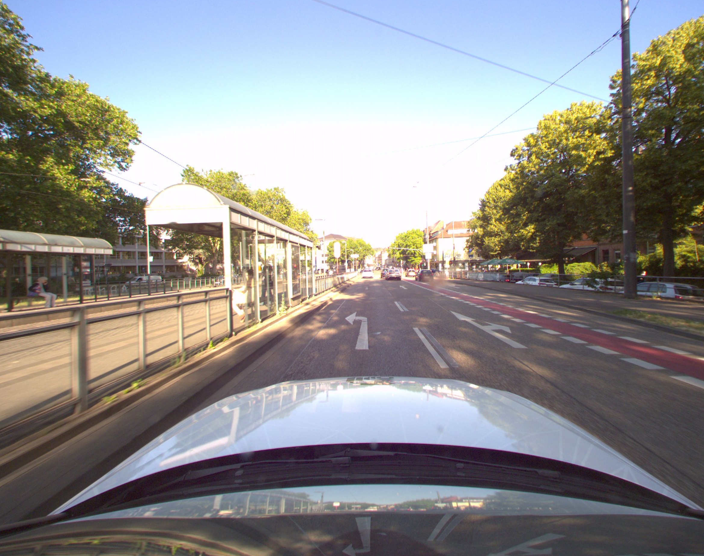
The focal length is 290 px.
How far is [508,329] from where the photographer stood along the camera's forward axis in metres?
6.98

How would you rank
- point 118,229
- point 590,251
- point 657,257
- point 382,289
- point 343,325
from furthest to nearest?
1. point 590,251
2. point 118,229
3. point 657,257
4. point 382,289
5. point 343,325

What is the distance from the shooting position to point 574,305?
1035 centimetres

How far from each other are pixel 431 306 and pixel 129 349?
9224mm

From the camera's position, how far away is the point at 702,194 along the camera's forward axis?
17.0m

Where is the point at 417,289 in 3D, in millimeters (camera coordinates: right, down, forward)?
(4934, 826, 21468)

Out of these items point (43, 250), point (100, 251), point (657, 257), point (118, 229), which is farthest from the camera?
point (118, 229)

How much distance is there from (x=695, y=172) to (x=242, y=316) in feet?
95.0

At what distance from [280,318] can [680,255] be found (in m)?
32.8

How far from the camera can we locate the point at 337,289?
21.1m

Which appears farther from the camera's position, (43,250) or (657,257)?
(657,257)

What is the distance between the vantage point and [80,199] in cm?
2170

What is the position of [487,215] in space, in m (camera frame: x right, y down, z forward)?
(25.46, -11.53, 52.93)

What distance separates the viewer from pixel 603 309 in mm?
9269

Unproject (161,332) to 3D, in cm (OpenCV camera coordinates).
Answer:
(-401, 114, 644)

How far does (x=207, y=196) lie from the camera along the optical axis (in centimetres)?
536

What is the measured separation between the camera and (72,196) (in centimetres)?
2120

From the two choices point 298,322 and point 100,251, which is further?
point 100,251

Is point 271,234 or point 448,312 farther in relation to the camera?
point 448,312

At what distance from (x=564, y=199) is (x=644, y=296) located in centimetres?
1883

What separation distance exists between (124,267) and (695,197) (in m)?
85.5

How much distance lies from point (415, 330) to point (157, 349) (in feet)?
17.1

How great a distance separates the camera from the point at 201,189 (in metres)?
5.79
